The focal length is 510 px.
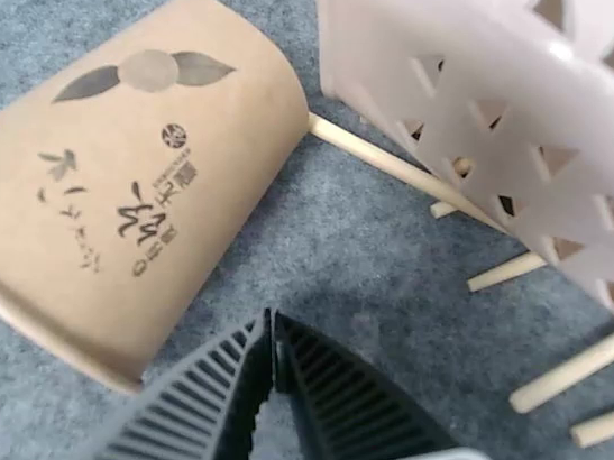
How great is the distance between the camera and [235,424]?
86 mm

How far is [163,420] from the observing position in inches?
3.31

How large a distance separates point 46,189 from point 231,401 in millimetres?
54

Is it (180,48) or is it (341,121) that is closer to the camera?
(180,48)

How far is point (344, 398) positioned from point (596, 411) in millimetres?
91

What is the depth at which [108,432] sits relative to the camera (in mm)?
82

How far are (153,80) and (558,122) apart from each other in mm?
86

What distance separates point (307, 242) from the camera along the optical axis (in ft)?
0.526

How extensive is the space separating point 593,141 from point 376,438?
0.066 m

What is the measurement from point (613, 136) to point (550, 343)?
0.254 ft

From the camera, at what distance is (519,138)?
10.8 centimetres

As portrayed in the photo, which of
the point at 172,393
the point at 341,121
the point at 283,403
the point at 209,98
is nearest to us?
the point at 172,393

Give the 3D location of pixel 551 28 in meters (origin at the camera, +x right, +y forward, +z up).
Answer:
(0.042, 0.087, 0.035)

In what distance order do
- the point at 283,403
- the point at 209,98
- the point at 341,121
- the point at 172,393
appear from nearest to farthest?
1. the point at 172,393
2. the point at 209,98
3. the point at 283,403
4. the point at 341,121

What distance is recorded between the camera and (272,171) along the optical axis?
14.2 cm

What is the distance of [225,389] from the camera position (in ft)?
0.305

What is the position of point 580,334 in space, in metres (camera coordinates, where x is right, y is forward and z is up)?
(0.080, 0.147, -0.030)

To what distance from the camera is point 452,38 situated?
0.326 ft

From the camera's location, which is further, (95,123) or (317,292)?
(317,292)

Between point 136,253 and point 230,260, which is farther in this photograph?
point 230,260

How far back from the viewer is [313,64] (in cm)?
18.0

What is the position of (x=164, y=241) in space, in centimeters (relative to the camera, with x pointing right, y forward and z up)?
(-3.1, 11.2, -0.3)
